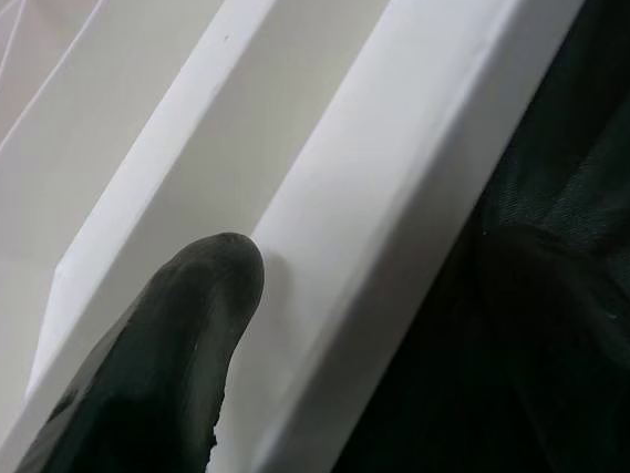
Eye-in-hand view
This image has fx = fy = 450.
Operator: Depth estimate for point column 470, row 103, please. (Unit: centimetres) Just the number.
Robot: 8.4
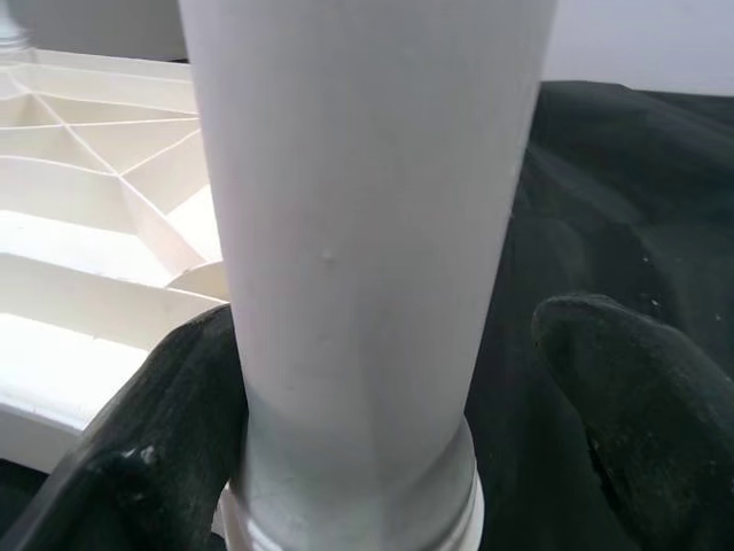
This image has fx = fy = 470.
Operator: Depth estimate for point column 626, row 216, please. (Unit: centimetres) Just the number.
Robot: 24.4
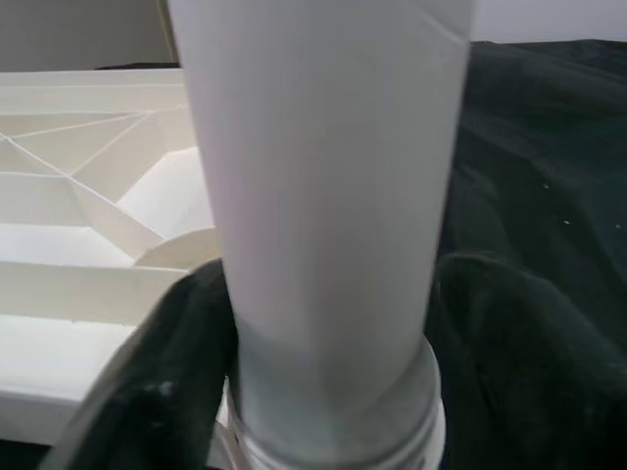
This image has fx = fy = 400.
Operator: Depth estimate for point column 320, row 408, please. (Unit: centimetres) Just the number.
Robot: 6.8
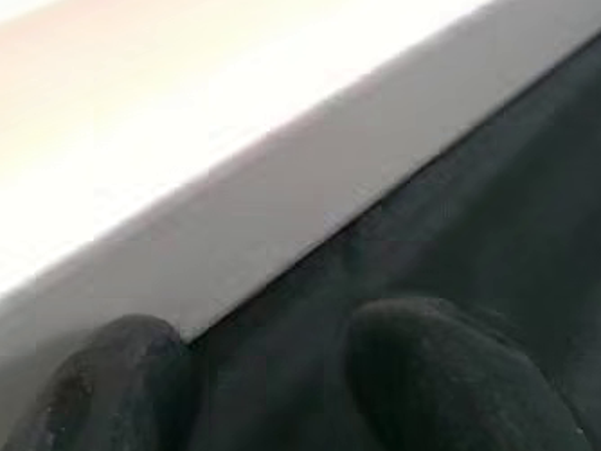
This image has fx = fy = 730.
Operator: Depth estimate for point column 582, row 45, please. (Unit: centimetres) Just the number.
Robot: 20.1
